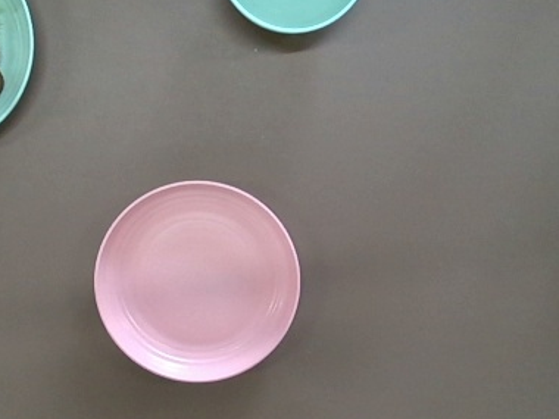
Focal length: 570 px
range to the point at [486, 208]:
0.59 metres
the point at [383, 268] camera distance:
0.59 metres
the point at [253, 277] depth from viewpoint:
0.57 metres
